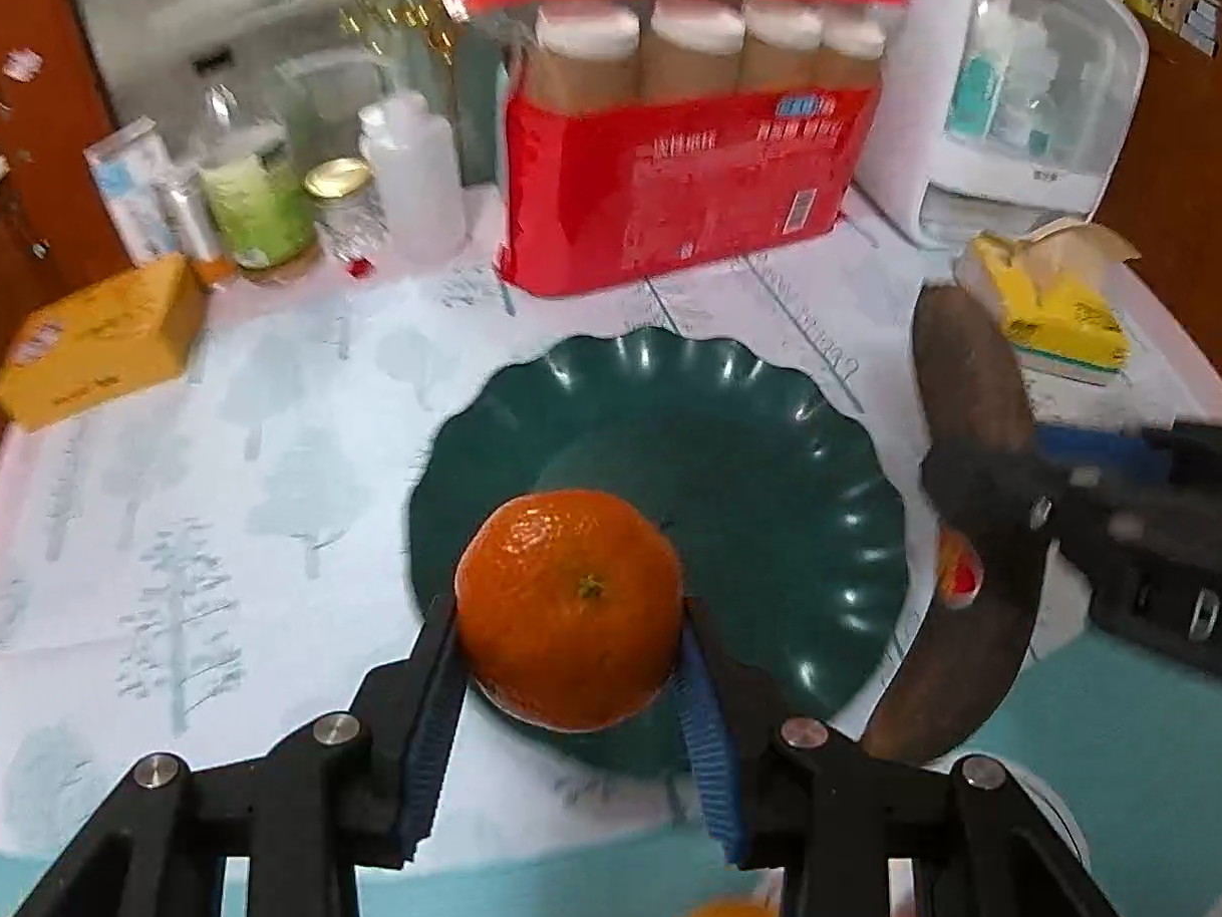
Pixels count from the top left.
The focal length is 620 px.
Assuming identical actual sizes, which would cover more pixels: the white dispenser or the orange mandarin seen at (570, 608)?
the orange mandarin
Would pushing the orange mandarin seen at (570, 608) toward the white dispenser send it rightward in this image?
yes
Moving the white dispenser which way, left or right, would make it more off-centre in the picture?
right
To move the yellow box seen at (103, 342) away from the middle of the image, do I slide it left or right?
left
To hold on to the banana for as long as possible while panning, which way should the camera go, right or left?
right
